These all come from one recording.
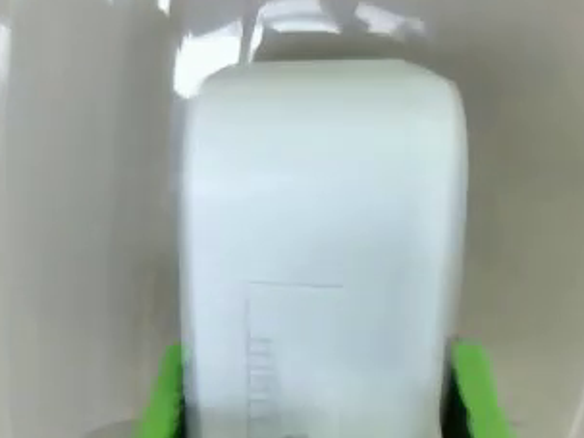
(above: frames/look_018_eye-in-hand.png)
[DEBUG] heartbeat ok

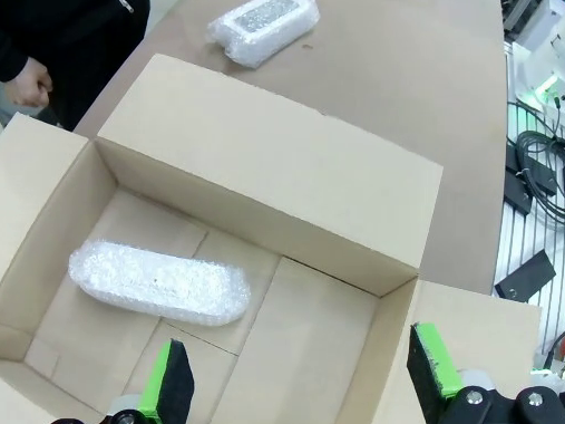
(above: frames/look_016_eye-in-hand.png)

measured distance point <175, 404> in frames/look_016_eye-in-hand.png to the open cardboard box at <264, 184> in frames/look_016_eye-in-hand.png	27.5 cm.
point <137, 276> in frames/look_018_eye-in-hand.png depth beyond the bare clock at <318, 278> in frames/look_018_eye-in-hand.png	8.0 cm.
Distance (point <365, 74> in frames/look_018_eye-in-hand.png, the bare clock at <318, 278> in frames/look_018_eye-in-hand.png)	3.7 cm.
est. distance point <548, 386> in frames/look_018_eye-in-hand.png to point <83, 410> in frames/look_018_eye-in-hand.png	14.9 cm.
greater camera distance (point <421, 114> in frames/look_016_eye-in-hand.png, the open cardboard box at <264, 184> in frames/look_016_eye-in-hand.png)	Point <421, 114> in frames/look_016_eye-in-hand.png.
